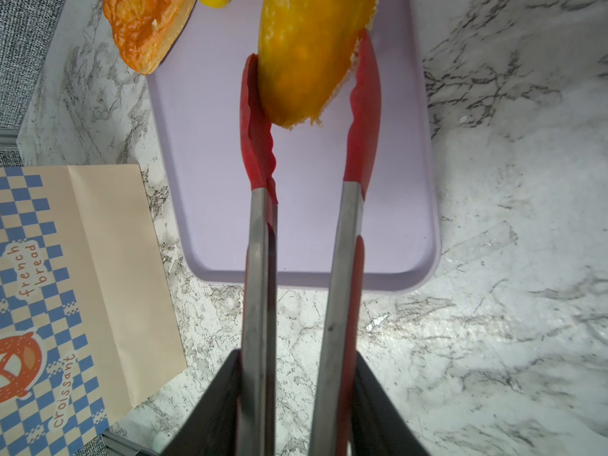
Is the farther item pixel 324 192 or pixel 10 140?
pixel 10 140

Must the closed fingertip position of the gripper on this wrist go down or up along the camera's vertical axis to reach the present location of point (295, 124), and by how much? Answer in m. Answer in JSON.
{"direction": "up", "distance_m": 0.096}

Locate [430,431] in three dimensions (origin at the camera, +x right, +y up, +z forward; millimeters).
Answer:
(96, -144, 201)

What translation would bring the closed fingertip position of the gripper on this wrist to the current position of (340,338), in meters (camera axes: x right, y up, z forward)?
(0.012, 0.018, -0.021)

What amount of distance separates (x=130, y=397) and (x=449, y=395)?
34.6 cm

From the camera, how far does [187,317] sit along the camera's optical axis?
13.63 inches

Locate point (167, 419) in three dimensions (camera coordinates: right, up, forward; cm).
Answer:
(-23.5, -30.5, 43.8)

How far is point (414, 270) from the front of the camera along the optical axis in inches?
7.09

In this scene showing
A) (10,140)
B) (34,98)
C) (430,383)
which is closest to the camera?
(430,383)

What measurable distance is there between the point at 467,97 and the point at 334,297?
0.144m

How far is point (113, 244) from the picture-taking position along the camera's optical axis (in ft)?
1.014

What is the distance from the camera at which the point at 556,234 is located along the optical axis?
142 mm

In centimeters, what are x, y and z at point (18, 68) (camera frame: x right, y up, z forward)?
(-57.6, 30.0, 48.8)

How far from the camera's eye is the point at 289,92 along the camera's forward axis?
11.4 centimetres

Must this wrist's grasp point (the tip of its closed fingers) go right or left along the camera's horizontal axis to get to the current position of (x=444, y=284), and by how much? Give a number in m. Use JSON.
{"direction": "right", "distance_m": 0.096}

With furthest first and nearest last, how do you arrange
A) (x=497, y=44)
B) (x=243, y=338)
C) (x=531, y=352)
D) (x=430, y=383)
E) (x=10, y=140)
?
(x=10, y=140)
(x=430, y=383)
(x=531, y=352)
(x=497, y=44)
(x=243, y=338)

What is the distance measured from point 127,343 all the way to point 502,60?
427 millimetres

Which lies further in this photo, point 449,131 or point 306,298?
point 306,298

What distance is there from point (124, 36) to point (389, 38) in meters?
0.246

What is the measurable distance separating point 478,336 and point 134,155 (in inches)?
16.37

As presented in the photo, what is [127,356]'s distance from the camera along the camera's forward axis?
311 mm

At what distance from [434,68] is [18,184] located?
1.241 feet

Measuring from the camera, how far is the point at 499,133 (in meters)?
0.145

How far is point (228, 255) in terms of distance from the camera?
0.275 metres

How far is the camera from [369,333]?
21.1cm

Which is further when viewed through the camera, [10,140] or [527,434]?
[10,140]

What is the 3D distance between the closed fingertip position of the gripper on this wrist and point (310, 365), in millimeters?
172
